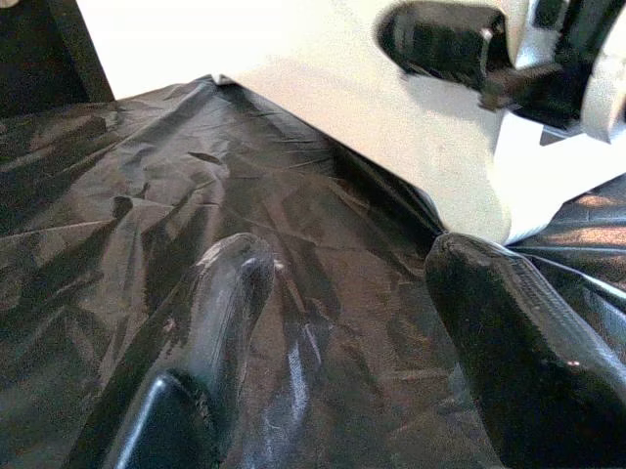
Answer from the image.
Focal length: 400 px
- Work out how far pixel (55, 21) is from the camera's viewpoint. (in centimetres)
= 49.0
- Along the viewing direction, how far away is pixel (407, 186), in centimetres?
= 27.1
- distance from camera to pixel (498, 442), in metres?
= 0.072
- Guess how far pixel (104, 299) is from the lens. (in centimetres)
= 21.9
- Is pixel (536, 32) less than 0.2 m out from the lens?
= Yes.
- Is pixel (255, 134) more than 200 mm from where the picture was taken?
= Yes.
